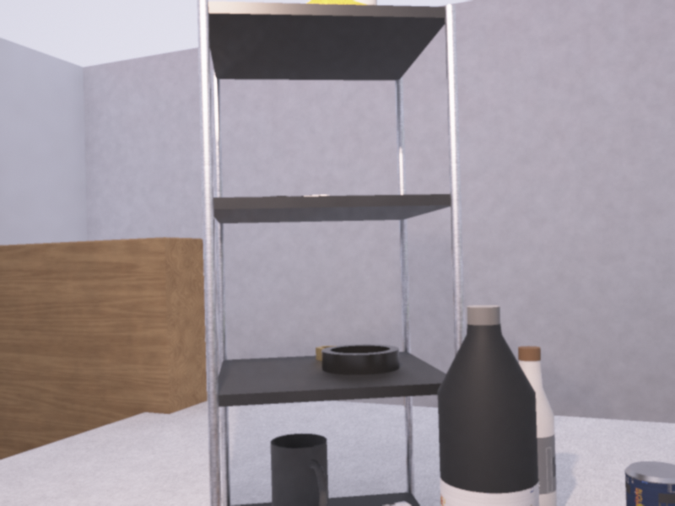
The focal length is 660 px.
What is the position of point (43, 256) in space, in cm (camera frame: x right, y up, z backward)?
(-77.8, -1.0, -175.7)

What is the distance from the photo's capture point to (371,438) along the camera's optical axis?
132.9 cm

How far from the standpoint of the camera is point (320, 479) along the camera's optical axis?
0.810 m

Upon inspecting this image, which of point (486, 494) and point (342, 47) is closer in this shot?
point (486, 494)

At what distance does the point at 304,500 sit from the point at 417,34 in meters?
0.588

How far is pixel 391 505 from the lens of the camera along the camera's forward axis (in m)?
0.831

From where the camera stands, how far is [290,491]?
836 mm

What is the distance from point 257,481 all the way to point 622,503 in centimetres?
55.5

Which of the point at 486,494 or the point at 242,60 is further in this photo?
the point at 242,60

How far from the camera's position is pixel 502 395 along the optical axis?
567mm

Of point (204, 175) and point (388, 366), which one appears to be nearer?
point (204, 175)

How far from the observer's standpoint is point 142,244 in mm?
1623

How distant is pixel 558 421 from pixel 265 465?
2.139 ft

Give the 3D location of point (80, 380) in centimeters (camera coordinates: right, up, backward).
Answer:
(-66.0, -32.8, -170.5)

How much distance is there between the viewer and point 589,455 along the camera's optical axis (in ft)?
3.850

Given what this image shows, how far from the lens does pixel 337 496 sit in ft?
3.303

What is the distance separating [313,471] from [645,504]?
38.3 centimetres
